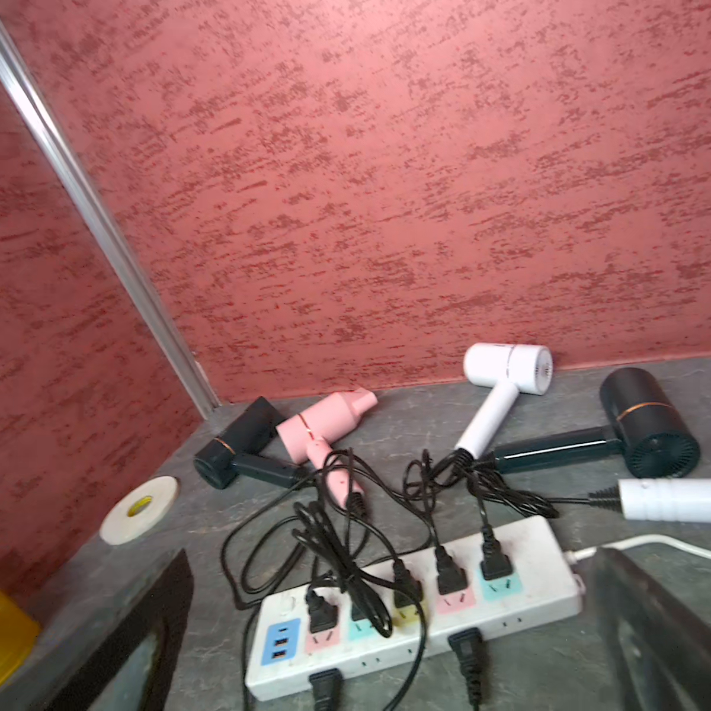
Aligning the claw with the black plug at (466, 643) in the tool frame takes 6.0cm to the right and 25.3cm down.
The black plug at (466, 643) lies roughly 28.9cm from the fingertips.
